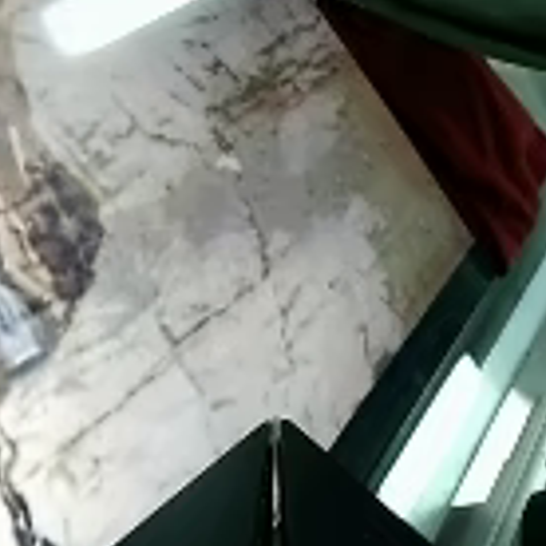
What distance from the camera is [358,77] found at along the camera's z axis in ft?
2.647

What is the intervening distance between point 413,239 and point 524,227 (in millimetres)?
164

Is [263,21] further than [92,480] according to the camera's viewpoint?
Yes

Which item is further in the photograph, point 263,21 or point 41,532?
point 263,21

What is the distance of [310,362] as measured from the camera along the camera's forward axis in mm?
682

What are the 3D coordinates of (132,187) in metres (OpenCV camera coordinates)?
(-0.088, -0.053, 0.595)

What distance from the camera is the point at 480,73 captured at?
0.886 meters

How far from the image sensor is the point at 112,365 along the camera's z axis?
0.551 metres

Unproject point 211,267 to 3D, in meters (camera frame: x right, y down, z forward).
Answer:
(-0.041, -0.004, 0.630)

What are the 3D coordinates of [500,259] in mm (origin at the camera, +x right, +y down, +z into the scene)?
(215, -13, 900)

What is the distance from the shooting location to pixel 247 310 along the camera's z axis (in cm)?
64.5

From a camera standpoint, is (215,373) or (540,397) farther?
(540,397)

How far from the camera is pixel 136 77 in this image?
2.040 ft

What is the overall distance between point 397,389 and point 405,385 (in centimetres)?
1.1

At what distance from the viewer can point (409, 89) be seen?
83.1 centimetres

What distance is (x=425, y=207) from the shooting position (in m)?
0.843

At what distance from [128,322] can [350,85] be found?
0.330 metres

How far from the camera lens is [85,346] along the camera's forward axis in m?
0.540

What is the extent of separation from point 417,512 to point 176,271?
0.923 ft

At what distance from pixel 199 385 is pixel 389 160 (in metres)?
0.313

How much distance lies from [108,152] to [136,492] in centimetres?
20.7
